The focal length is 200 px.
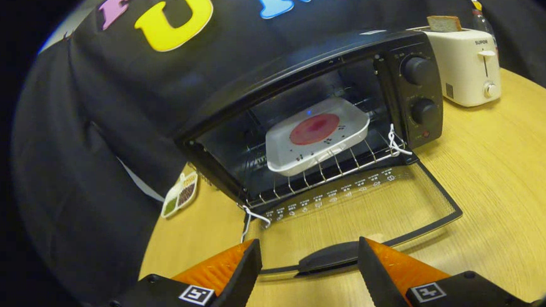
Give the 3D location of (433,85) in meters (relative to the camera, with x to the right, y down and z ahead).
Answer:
(0.178, -0.096, 0.171)

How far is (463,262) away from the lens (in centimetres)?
10.3

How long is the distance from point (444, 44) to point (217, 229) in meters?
0.546

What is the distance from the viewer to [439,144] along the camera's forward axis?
22.4cm

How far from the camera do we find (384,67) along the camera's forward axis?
175 mm

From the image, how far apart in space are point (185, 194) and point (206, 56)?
504mm

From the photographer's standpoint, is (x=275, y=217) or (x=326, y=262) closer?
(x=326, y=262)

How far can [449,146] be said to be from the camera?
0.210 metres

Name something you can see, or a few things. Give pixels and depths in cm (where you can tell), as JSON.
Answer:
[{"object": "white toaster", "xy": [466, 65], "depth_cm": 18.2}, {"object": "dark door handle", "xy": [331, 256], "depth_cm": 15.8}, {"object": "white square dish", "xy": [316, 140]}, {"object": "wire rack", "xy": [331, 172]}, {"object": "wooden table", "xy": [531, 181]}]

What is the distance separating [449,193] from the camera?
0.168 meters

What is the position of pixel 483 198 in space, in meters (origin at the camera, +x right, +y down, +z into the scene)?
(0.232, 0.056, 0.131)

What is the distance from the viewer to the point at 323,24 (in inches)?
20.67

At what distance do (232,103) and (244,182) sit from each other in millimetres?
147

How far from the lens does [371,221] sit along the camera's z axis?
0.207 m

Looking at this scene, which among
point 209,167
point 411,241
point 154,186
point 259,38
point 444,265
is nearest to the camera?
point 444,265

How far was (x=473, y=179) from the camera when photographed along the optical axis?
155 mm

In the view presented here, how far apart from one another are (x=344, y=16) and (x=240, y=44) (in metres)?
0.355

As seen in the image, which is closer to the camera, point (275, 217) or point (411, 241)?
point (411, 241)
